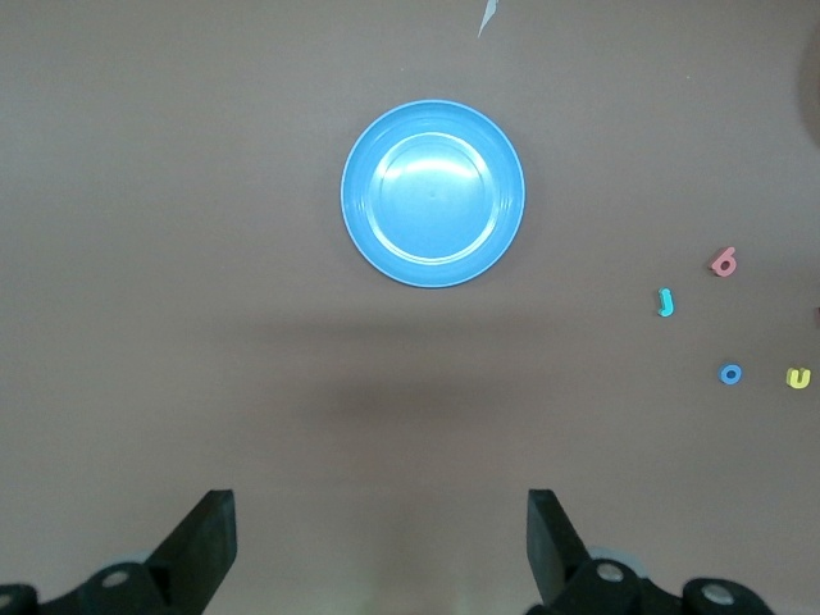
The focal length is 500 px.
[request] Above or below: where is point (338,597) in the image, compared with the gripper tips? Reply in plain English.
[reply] Point (338,597) appears below the gripper tips in the image.
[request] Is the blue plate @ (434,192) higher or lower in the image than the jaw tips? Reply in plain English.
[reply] In the image, the blue plate @ (434,192) appears higher than the jaw tips.
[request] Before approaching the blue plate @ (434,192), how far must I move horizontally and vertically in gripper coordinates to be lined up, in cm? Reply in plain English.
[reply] Move the gripper 3.3 cm to the right and 16.1 cm up.
